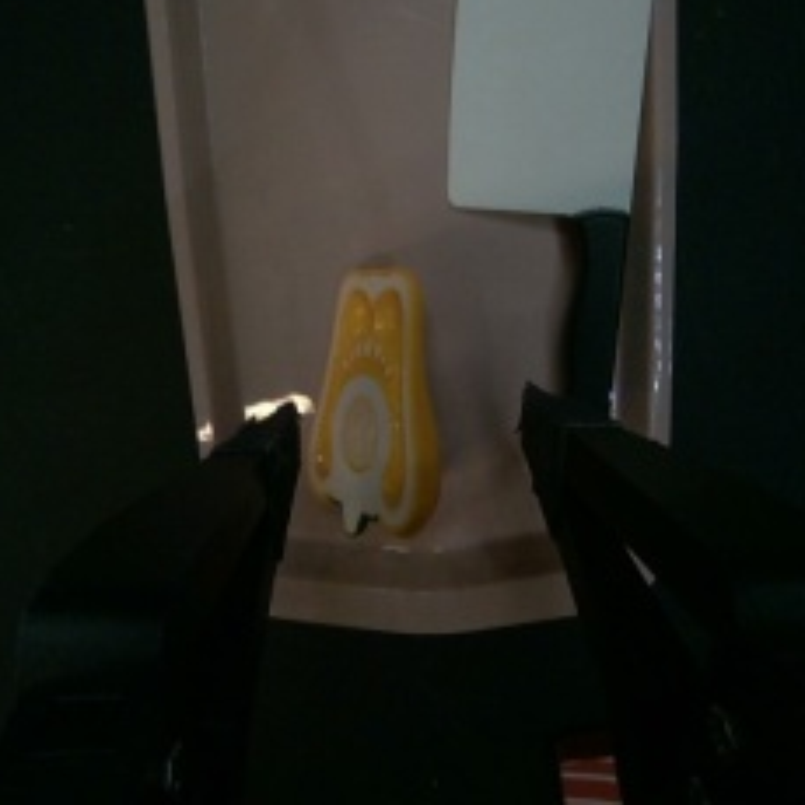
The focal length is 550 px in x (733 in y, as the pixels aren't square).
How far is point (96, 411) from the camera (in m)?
0.225
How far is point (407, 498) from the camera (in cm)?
16.7
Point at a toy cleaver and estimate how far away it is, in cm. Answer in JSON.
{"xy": [558, 68], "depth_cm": 17.3}
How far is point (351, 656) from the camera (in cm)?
21.4
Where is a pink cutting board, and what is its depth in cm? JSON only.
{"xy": [267, 225], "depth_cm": 20.0}
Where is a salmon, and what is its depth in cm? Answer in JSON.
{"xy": [372, 435], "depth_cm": 17.5}
